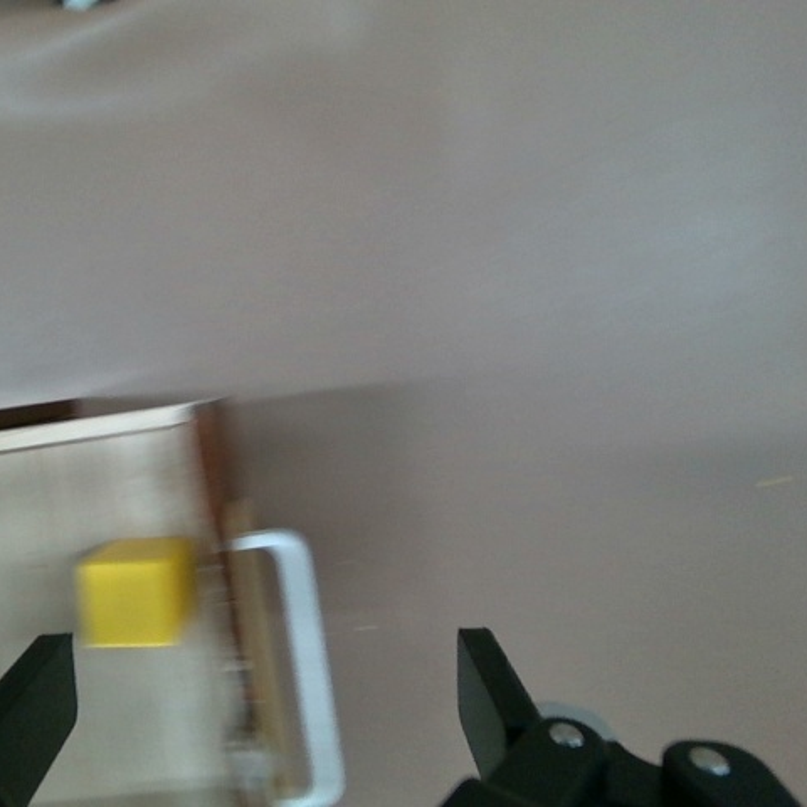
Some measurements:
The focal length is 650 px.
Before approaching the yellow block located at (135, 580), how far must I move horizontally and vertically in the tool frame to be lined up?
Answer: 8.6 centimetres left; 6.2 centimetres down.
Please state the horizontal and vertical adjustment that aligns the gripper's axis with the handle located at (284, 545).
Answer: 0.2 centimetres left; 4.8 centimetres down.
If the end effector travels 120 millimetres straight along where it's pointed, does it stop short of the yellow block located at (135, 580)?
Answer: Yes.
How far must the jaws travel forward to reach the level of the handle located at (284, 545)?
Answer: Approximately 21.6 centimetres.
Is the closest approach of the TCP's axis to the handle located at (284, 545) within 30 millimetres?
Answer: No.
